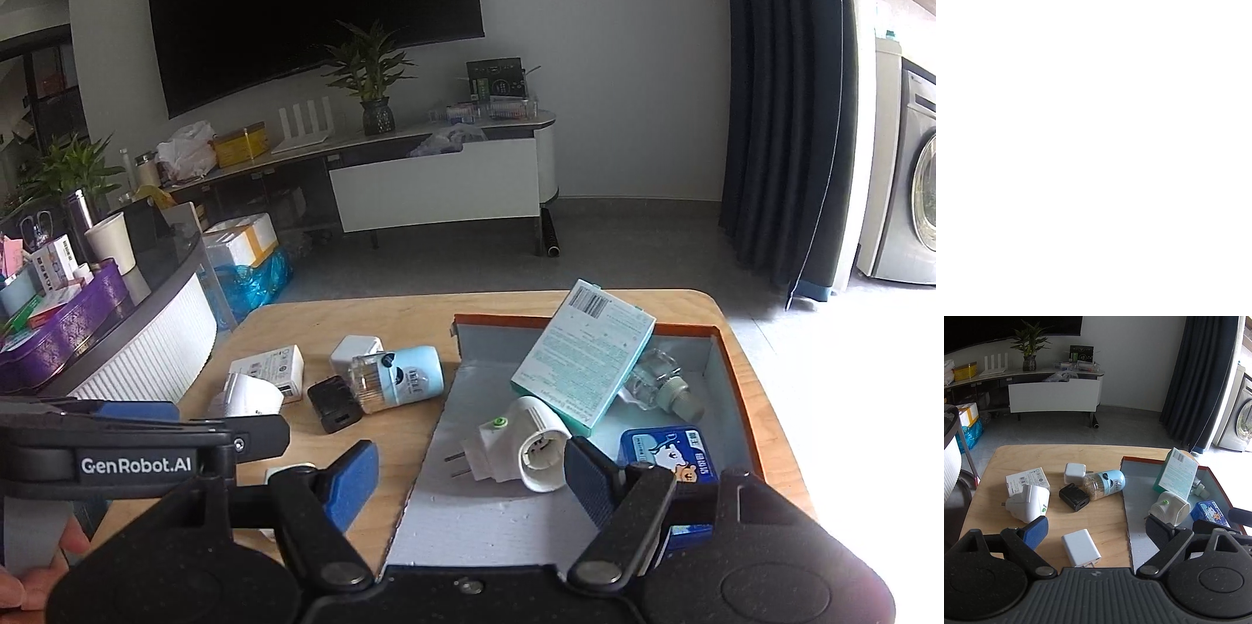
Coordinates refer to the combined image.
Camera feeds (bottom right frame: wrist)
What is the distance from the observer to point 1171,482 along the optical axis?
302 mm

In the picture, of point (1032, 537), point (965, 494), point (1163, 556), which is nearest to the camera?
point (1163, 556)

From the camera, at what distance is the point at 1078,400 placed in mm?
1057

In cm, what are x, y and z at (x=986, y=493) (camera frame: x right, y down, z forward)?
(-21.2, 4.1, 28.6)

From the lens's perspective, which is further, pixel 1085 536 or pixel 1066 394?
pixel 1066 394

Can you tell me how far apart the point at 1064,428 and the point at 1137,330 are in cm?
101.2

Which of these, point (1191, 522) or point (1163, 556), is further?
point (1191, 522)

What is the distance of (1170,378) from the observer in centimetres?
137.7

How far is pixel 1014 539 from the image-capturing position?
0.080 m

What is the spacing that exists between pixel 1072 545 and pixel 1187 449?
1.281 metres

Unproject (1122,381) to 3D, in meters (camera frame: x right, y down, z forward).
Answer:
(0.210, -0.768, 1.393)

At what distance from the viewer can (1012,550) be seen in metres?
0.070

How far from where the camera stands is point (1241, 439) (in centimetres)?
134.4

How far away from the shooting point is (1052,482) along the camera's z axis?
1.081 feet

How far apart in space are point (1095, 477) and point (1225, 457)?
1.584 metres

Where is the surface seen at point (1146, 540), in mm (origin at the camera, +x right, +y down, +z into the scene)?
(76, 110, 254)

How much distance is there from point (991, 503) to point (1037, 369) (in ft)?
3.821

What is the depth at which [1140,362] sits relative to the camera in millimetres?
1279

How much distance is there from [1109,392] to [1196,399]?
740mm

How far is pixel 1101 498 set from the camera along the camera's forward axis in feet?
1.030

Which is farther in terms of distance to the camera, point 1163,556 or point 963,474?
point 963,474

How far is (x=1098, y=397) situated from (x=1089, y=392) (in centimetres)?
9.9

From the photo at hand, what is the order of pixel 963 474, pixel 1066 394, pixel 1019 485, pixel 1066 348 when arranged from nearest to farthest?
pixel 1019 485, pixel 963 474, pixel 1066 394, pixel 1066 348
